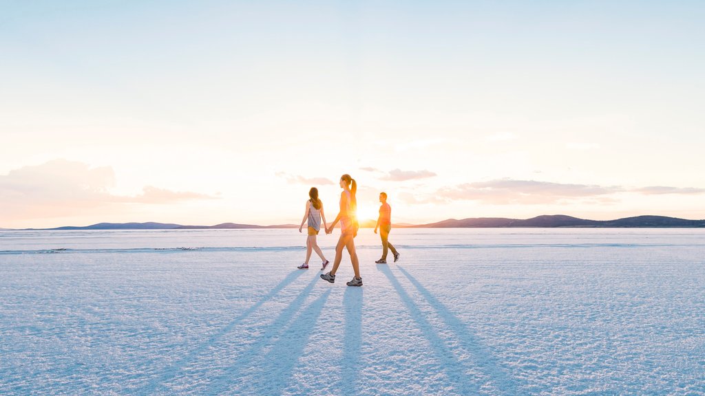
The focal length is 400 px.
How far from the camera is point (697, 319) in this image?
5.36 meters

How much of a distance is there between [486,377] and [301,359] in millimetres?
1632

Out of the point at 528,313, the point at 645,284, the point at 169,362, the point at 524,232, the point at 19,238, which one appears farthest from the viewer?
the point at 524,232

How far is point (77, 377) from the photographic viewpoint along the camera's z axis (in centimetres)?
340

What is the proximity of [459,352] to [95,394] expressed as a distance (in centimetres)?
313

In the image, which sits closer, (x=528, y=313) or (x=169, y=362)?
(x=169, y=362)

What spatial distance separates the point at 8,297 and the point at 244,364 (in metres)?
6.33

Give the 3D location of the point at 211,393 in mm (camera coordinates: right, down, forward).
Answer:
(-1060, 1475, 3016)

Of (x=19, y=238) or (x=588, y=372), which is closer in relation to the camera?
(x=588, y=372)

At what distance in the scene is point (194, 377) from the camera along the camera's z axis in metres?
3.32

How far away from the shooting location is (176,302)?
642 cm

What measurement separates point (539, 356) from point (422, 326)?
55.9 inches

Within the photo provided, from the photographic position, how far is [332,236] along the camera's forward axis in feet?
128

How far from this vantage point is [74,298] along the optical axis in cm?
686

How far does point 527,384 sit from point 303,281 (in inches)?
234

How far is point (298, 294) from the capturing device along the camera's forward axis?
703 centimetres

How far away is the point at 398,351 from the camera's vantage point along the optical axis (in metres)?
3.95

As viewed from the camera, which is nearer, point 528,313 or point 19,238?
point 528,313

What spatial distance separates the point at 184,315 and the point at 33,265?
33.7 feet

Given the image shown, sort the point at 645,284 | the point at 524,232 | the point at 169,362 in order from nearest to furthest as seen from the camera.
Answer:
1. the point at 169,362
2. the point at 645,284
3. the point at 524,232

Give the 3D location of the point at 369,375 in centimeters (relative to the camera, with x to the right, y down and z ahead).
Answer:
(14, 148, 335)

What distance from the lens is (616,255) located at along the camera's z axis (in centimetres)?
1498

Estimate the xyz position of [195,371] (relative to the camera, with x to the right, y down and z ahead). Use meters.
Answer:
(-1.35, 1.50, 3.45)
